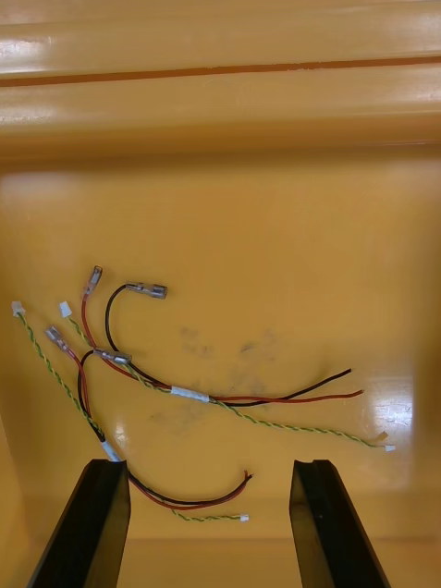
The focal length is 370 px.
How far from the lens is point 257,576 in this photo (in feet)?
0.81

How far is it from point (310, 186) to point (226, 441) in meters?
0.16

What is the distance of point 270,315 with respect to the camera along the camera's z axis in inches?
8.25

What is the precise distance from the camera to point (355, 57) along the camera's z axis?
0.12m

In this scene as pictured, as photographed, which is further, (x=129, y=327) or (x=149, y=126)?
(x=129, y=327)

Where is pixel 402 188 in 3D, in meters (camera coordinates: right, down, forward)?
(0.094, -0.054, 0.189)

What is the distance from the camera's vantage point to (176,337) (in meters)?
0.21

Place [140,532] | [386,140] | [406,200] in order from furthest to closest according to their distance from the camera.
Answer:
[140,532] → [406,200] → [386,140]

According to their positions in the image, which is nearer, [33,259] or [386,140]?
[386,140]

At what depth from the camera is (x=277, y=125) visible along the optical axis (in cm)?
12.7

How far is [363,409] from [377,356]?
0.04 meters

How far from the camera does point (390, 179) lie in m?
0.19

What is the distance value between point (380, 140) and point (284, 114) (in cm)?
6.8

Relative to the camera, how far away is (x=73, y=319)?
209 mm

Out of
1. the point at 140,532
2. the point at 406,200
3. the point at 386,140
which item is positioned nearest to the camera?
the point at 386,140

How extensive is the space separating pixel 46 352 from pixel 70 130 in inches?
5.51

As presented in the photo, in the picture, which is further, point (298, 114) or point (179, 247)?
point (179, 247)

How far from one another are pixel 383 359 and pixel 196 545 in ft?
0.61

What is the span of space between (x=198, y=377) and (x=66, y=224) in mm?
116

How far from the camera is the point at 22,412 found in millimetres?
229

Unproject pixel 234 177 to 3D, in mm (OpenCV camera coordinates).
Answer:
(7, -59, 187)

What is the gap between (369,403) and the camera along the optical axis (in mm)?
228

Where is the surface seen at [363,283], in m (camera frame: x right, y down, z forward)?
(0.079, -0.006, 0.204)
